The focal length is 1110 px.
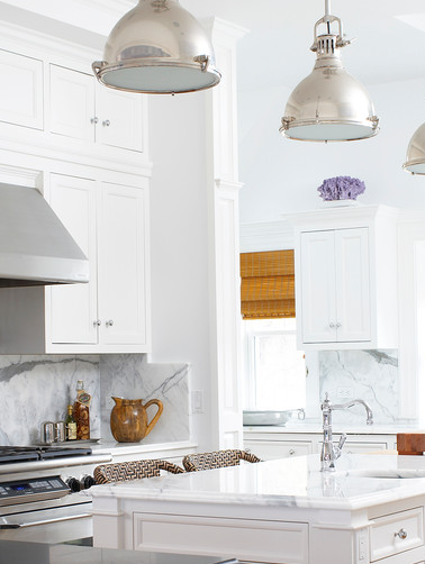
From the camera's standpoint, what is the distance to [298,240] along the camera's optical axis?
23.8 feet

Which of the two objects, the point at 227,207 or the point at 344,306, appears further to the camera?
the point at 344,306

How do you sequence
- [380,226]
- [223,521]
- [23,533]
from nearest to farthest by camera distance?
[223,521] → [23,533] → [380,226]

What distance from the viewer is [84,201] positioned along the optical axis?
5534mm

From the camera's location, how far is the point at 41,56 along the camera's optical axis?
5.34 meters

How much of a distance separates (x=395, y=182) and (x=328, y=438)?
11.5ft

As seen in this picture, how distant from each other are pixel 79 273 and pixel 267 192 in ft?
9.45

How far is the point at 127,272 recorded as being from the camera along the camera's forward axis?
226 inches

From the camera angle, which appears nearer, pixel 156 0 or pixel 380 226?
pixel 156 0

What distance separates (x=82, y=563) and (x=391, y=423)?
5.42 metres

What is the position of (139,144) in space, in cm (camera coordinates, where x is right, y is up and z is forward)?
(-38, 71, 586)

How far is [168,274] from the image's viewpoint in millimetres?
5851

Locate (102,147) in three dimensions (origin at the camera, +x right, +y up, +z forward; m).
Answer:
(-0.55, 0.67, 5.65)

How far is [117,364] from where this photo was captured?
597 cm

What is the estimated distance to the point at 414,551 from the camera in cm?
344

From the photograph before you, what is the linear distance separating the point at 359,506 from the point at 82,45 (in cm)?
318

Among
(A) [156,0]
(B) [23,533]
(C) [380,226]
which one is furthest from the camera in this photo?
(C) [380,226]

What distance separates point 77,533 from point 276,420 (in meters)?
2.73

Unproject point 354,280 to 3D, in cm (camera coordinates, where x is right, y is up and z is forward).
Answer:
(90, 1, 702)

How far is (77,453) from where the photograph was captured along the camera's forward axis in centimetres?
485

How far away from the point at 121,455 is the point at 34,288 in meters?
0.90

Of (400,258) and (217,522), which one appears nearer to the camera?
(217,522)

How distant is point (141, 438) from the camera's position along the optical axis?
5.68 m
